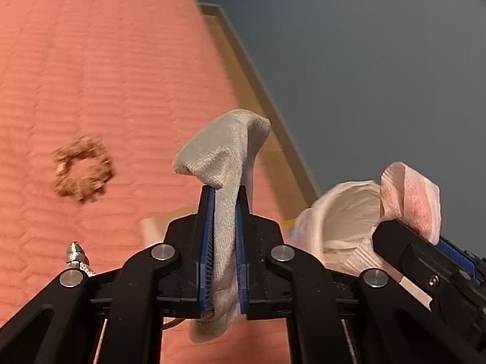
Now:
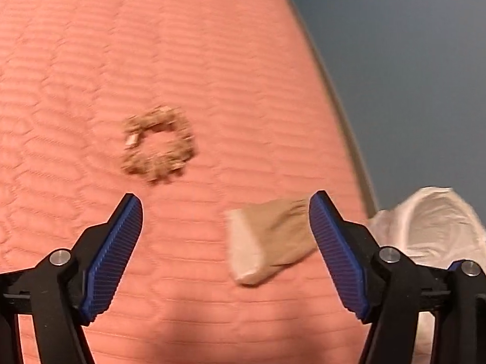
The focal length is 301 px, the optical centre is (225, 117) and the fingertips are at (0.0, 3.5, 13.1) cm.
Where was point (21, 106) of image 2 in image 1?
out of view
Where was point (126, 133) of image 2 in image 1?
[56, 162]
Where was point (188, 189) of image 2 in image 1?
[110, 205]
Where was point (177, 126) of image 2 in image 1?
[97, 152]
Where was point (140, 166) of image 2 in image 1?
[69, 189]
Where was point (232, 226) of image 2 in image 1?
[146, 232]
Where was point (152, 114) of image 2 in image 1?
[76, 144]
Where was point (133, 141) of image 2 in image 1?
[62, 168]
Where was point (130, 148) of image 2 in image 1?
[60, 174]
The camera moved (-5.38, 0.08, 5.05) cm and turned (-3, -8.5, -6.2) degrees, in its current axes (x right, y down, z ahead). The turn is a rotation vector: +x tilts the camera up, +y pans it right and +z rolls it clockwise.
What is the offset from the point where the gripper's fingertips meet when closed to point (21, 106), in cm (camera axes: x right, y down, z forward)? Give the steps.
In image 1: out of view, so can't triangulate
Depth ≈ 26.9 cm
Right of the camera ≈ -22.0 cm
Down from the camera ≈ -1.2 cm
Offset = (right, down, depth) − fingertips = (-22.0, -1.2, 26.9) − (0.0, 3.5, 13.1) = (-22.0, -4.7, 13.8) cm
Between the fingers? no
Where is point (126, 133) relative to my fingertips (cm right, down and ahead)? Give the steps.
In image 1: (56, 162)
Lens distortion: too large to triangulate
Depth ≈ 28.0 cm
Right of the camera ≈ -9.6 cm
Down from the camera ≈ 1.5 cm
Offset = (right, down, depth) − fingertips = (-9.6, 1.5, 28.0) − (0.0, 3.5, 13.1) = (-9.6, -2.0, 14.9) cm
Between the fingers? no
